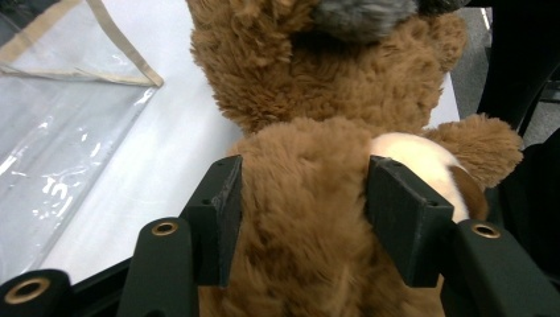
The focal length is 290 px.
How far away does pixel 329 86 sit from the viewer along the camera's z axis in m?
0.15

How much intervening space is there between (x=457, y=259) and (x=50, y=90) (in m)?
0.39

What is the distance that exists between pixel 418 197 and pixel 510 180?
0.30 meters

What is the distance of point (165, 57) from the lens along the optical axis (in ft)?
1.08

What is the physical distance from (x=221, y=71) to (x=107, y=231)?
0.15 metres

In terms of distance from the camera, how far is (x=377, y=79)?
0.499ft

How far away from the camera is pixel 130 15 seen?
38.9 cm

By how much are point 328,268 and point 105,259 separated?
0.599 feet

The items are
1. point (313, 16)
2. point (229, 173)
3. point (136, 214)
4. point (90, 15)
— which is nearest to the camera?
point (229, 173)

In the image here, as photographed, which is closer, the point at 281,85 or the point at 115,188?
the point at 281,85

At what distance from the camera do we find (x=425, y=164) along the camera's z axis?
101mm

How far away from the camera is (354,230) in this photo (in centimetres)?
9.1

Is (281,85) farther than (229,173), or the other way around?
(281,85)

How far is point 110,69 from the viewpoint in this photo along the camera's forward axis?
323 millimetres

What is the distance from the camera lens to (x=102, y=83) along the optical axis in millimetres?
310

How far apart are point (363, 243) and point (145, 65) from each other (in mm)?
274

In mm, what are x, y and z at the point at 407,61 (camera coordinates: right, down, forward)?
(71, -53, 157)

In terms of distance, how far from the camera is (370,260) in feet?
0.30

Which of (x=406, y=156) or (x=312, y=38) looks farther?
(x=312, y=38)

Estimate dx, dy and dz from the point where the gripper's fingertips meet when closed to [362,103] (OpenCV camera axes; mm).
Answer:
(33, -35, 38)

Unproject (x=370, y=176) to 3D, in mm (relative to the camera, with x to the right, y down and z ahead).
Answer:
(31, 6, 96)

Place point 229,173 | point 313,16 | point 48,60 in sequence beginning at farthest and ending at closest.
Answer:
point 48,60
point 313,16
point 229,173

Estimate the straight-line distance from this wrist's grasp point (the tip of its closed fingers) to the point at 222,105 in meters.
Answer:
0.08

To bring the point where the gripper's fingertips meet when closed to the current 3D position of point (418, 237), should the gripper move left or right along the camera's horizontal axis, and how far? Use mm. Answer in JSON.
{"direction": "right", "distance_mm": 23}

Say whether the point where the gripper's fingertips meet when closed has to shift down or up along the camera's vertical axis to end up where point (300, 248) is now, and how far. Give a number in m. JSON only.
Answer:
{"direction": "down", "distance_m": 0.021}

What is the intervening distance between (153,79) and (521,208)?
1.232 ft

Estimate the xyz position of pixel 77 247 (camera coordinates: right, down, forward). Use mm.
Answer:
(-148, 66, 208)
